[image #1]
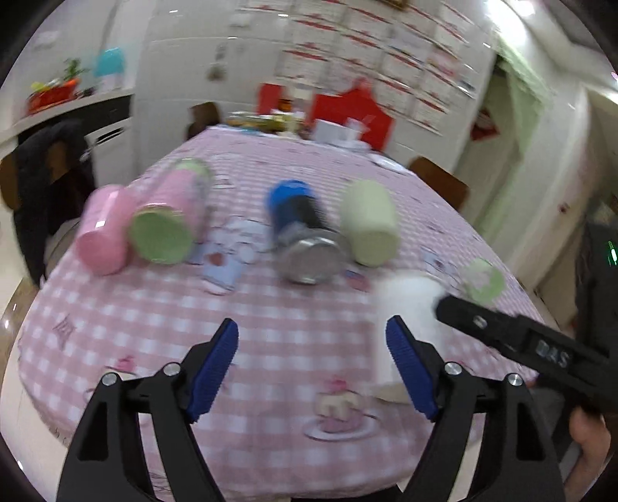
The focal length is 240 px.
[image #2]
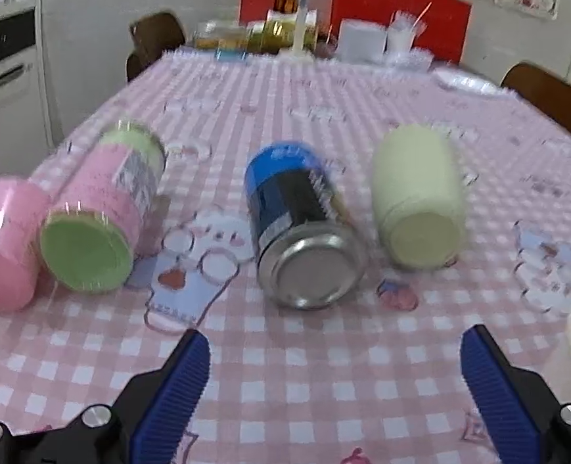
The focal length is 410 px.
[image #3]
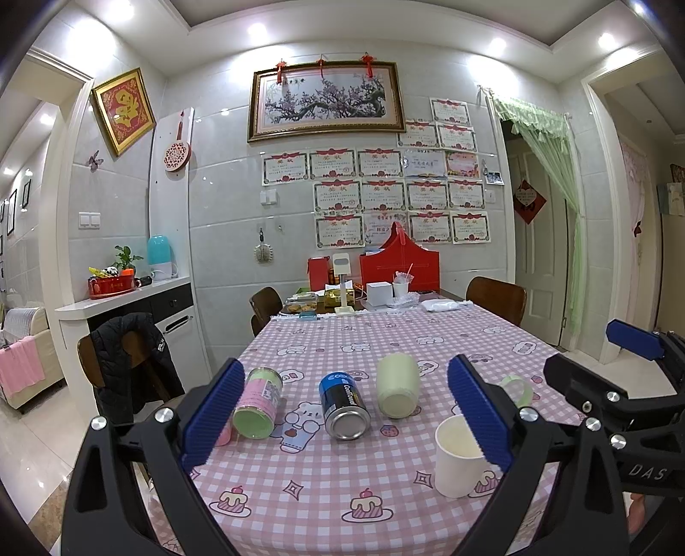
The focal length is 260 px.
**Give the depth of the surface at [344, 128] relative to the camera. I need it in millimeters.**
about 1358 millimeters

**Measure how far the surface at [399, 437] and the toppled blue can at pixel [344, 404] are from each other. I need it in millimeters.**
about 100 millimeters

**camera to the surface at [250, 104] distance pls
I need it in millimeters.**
about 1311 millimeters

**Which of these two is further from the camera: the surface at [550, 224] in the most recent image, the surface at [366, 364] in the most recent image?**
the surface at [550, 224] in the most recent image

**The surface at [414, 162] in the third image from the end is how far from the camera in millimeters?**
about 1060 millimeters

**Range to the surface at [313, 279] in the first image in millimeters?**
about 222 millimeters

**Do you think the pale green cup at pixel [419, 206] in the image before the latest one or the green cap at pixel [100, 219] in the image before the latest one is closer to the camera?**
the green cap

